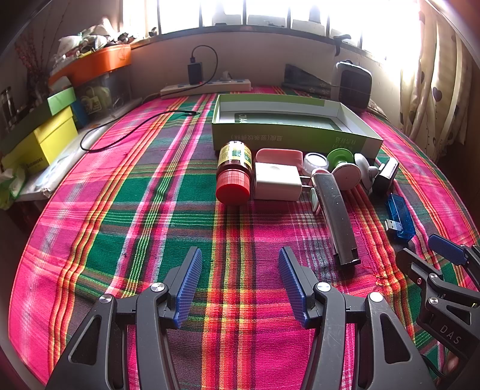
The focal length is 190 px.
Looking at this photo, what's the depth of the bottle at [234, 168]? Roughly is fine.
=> 15 cm
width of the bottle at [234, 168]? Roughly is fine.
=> 3 cm
